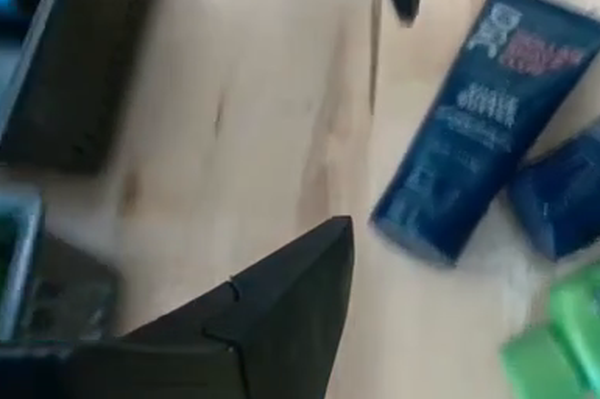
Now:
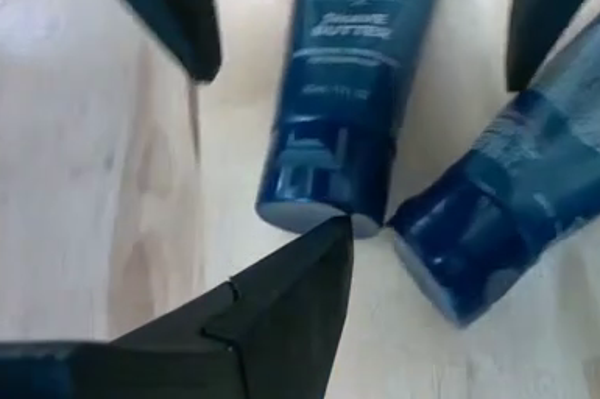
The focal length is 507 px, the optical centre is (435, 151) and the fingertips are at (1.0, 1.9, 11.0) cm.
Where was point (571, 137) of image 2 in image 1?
out of view
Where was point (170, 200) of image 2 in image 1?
[349, 141]
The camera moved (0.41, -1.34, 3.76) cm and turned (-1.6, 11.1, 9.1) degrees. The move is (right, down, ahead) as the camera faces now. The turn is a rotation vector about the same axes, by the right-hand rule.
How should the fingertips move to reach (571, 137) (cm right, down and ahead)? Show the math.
Match in image 1: out of view, so can't triangulate
Depth by eye ≈ 11.9 cm
Right of the camera = (x − centre x) × depth / focal length = (571 − 435) × 11.9 / 507 = 3.2 cm
Down from the camera = (y − centre y) × depth / focal length = (137 − 151) × 11.9 / 507 = -0.3 cm
From the fingertips = (right, down, depth) − fingertips = (3.2, -0.3, 11.9) − (1.0, 1.9, 11.0) = (2.2, -2.2, 0.9) cm
Between the fingers? no
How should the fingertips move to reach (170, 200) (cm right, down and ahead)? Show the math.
Match in image 1: (349, 141)
Lens distortion: small
Corrected for the turn = (349, 141) rotated by (1.6, -11.1, -9.1) degrees = (242, 148)
Disparity in x = 242 − 170 = 72 px
Pixels from centre = 242 − 435 = -193 px
Depth = (focal length × move right − pixels from centre × move ahead) / disparity = (507 × 0.41 − (-193) × 3.76) / 72 = (207.87 − (-725.68)) / 72 = 933.55 / 72 = 13.0 cm
Right of the camera = (x − centre x) × depth / focal length = (170 − 435) × 13.0 / 507 = -6.8 cm
Down from the camera = (y − centre y) × depth / focal length = (200 − 151) × 13.0 / 507 = 1.3 cm
From the fingertips = (right, down, depth) − fingertips = (-6.8, 1.3, 13.0) − (1.0, 1.9, 11.0) = (-7.8, -0.6, 2.0) cm
Between the fingers? no
